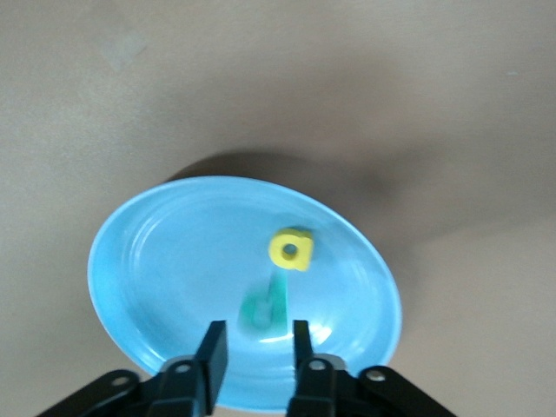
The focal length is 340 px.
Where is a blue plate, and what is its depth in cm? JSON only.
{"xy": [178, 258], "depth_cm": 22.1}
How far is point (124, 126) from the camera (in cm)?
18.7
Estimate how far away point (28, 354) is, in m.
0.308
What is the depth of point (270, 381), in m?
0.262
